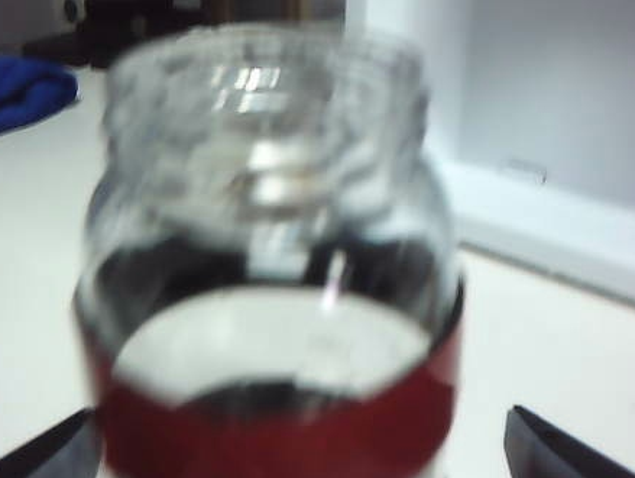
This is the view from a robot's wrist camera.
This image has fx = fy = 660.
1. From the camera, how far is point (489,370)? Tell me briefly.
Point (489,370) sits about 0.235 m away.
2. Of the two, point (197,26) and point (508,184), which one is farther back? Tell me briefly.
Point (197,26) is the farther one.
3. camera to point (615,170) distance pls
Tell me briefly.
Point (615,170) sits about 0.295 m away.
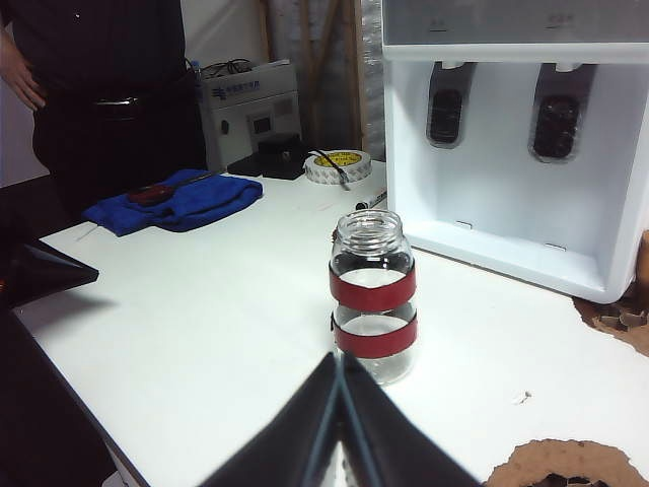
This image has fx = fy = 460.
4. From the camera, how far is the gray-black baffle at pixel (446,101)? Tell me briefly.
The gray-black baffle at pixel (446,101) sits about 0.442 m away.
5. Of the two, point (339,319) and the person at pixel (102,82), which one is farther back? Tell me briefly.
The person at pixel (102,82) is the farther one.
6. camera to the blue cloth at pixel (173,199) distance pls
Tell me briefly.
The blue cloth at pixel (173,199) sits about 0.704 m away.
